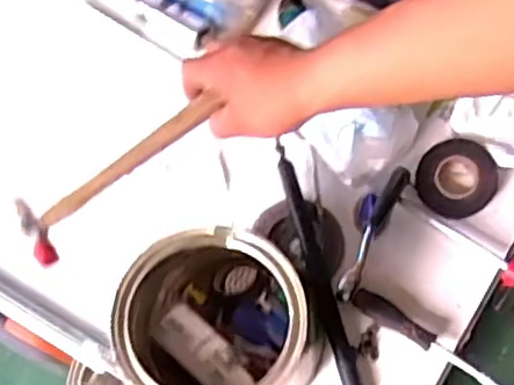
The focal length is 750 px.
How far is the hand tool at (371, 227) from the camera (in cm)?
74.6
